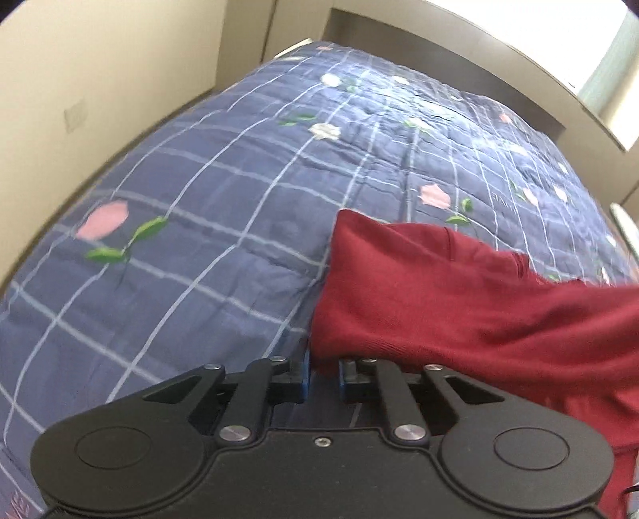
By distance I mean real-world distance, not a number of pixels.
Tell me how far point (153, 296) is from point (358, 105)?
434mm

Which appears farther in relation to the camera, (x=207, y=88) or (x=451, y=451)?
(x=207, y=88)

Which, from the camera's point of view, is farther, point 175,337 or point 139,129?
point 139,129

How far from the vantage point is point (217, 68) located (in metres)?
1.288

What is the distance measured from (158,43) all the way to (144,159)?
107.4 cm

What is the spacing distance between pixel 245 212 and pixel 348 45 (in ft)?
5.497

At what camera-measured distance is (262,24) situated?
106.2cm

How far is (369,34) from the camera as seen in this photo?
1.236 meters

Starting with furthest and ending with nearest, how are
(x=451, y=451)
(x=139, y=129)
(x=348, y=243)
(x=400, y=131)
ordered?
(x=139, y=129) → (x=400, y=131) → (x=348, y=243) → (x=451, y=451)

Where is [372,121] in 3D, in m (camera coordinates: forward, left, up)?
(0.416, -0.075, 0.234)

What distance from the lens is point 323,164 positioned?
0.307 metres

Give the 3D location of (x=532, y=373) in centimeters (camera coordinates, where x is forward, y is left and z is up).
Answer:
(15.1, -13.5, -6.5)

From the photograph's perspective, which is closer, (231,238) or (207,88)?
(231,238)

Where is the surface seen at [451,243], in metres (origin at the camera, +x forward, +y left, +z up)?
(0.260, -0.119, 0.028)

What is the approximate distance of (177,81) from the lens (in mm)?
1049

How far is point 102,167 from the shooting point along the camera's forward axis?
85.8 centimetres

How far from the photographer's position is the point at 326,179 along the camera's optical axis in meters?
0.291

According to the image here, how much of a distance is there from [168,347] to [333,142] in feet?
0.971

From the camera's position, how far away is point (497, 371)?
153mm

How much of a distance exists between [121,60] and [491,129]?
4.001 feet

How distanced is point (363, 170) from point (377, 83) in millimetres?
398

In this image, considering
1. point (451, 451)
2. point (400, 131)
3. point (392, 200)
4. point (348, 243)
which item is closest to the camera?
point (451, 451)

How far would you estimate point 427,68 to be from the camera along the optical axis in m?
1.293
